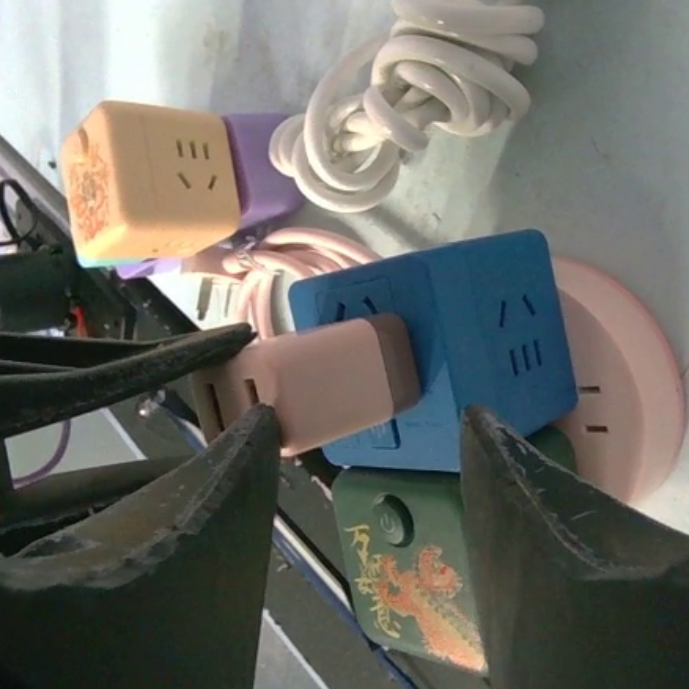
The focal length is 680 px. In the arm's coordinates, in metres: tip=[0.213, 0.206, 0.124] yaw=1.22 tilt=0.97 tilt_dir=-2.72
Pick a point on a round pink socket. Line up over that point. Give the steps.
Round pink socket: at (623, 428)
Where the gripper would land: (503, 369)
Gap right in the image ≈ 0.015 m
Gap up in the image ≈ -0.026 m
Image right, in the arm's axes = (cos(yaw), sin(yaw)) = (cos(1.22), sin(1.22)) = (0.344, 0.939)
Image up, in the arm's axes = (-sin(yaw), cos(yaw)) = (-0.939, 0.344)
Move = gap right × image right + gap up × image up = 0.015 × (0.344, 0.939) + (-0.026) × (-0.939, 0.344) = (0.030, 0.005) m
New position = tip + move = (0.213, 0.206) + (0.030, 0.005) = (0.243, 0.211) m
Distance to move = √(0.030² + 0.005²) = 0.030 m
Lined up before moving (within 0.02 m)? 0.030 ≥ 0.02, so no
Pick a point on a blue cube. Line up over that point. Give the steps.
Blue cube: at (471, 294)
Where the gripper would land: (503, 369)
Gap right in the image ≈ -0.004 m
Gap up in the image ≈ 0.021 m
Image right, in the arm's axes = (cos(yaw), sin(yaw)) = (cos(1.22), sin(1.22)) = (0.344, 0.939)
Image up, in the arm's axes = (-sin(yaw), cos(yaw)) = (-0.939, 0.344)
Move = gap right × image right + gap up × image up = -0.004 × (0.344, 0.939) + 0.021 × (-0.939, 0.344) = (-0.021, 0.003) m
New position = tip + move = (0.213, 0.206) + (-0.021, 0.003) = (0.192, 0.209) m
Distance to move = √((-0.021)² + 0.003²) = 0.021 m
Lined up before moving (within 0.02 m)? 0.021 ≥ 0.02, so no
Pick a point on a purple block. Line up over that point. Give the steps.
Purple block: at (271, 200)
Where the gripper would land: (503, 369)
Gap right in the image ≈ -0.164 m
Gap up in the image ≈ 0.038 m
Image right, in the arm's axes = (cos(yaw), sin(yaw)) = (cos(1.22), sin(1.22)) = (0.344, 0.939)
Image up, in the arm's axes = (-sin(yaw), cos(yaw)) = (-0.939, 0.344)
Move = gap right × image right + gap up × image up = -0.164 × (0.344, 0.939) + 0.038 × (-0.939, 0.344) = (-0.092, -0.141) m
New position = tip + move = (0.213, 0.206) + (-0.092, -0.141) = (0.121, 0.065) m
Distance to move = √((-0.092)² + (-0.141)²) = 0.168 m
Lined up before moving (within 0.02 m)? 0.168 ≥ 0.02, so no
